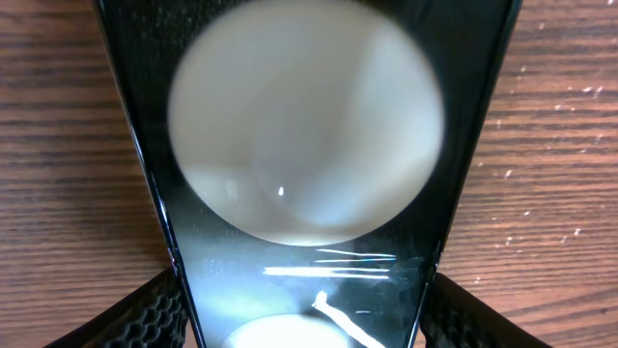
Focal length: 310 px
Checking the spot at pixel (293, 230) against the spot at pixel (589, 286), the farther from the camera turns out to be the spot at pixel (589, 286).
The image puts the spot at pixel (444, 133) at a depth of 67 mm.
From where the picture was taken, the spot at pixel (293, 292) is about 88 mm away.
